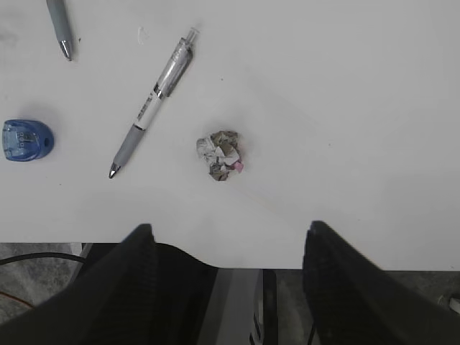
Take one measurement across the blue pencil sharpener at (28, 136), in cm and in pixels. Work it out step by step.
Physical size ~ 3.5 cm
Opposite edges: (28, 120), (28, 160)
Size in the image = 160 - 120 = 40 px
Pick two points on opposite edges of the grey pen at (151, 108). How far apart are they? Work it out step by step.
Physical size ~ 14.5 cm
Opposite edges: (115, 174), (196, 30)
Size in the image = sqrt((196 - 115)**2 + (174 - 30)**2) = 165 px
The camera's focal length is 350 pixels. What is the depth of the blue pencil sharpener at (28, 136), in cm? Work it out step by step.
Distance = focal length * physical size / size in the image = 350 * 3.5 / 40 = 30.6 cm
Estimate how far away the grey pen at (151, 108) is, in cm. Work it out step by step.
Distance = focal length * physical size / size in the image = 350 * 14.5 / 165 = 30.8 cm
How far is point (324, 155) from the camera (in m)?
0.30
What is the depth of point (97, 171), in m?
0.33
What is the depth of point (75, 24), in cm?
30.7
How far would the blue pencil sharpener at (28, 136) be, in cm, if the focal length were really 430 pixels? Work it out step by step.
Distance = focal length * physical size / size in the image = 430 * 3.5 / 40 = 37.6 cm
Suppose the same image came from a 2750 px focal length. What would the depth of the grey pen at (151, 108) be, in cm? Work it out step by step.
Distance = focal length * physical size / size in the image = 2750 * 14.5 / 165 = 241.7 cm
